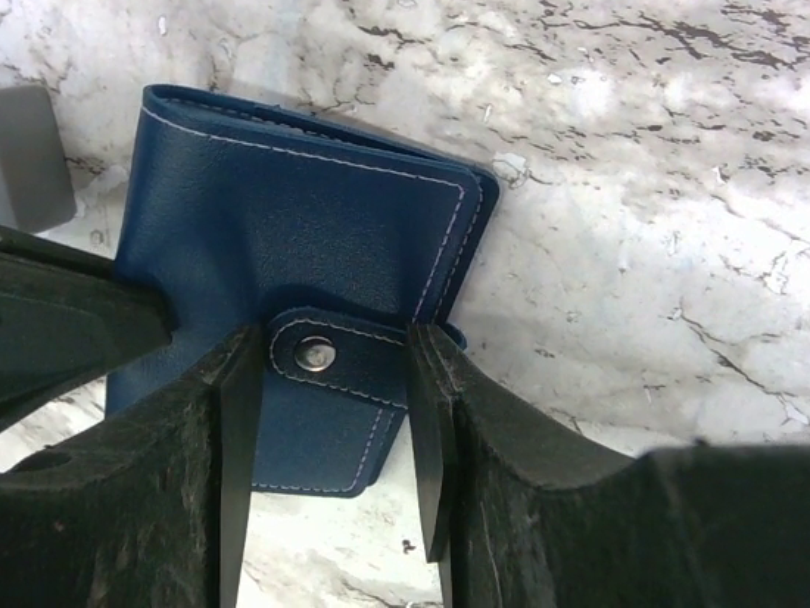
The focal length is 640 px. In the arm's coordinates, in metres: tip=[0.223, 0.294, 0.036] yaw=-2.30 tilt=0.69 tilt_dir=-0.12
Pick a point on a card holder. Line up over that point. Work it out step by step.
Card holder: pixel (304, 224)
Going straight down, the gripper lands at: (337, 337)
Error right in the picture ≈ -0.006 m
Error up in the picture ≈ 0.027 m
Picture right, in the arm's axes = (cos(yaw), sin(yaw)) = (cos(-2.30), sin(-2.30)) = (-0.666, -0.746)
Picture up, in the arm's axes = (-sin(yaw), cos(yaw)) = (0.746, -0.666)
Move = error right · picture right + error up · picture up = -0.006 · (-0.666, -0.746) + 0.027 · (0.746, -0.666) = (0.024, -0.014) m
Target = tip + move = (0.223, 0.294) + (0.024, -0.014) = (0.247, 0.280) m
Length of the move = √(0.024² + (-0.014)²) = 0.028 m
Lined up already (within 0.02 m)? 0.028 ≥ 0.02, so no
